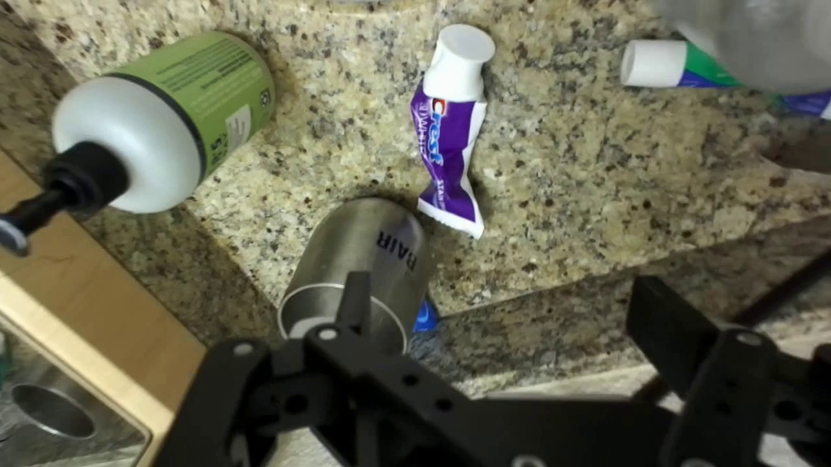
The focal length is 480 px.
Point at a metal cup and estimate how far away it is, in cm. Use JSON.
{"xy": [370, 252], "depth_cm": 28.1}
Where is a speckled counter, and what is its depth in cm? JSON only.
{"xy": [584, 200], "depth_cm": 32.1}
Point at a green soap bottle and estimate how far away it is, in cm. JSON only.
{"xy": [188, 117], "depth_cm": 22.5}
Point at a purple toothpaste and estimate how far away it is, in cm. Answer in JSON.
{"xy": [448, 156], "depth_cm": 30.4}
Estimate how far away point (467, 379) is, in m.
0.346
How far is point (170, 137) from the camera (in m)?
0.217
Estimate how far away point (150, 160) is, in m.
0.215
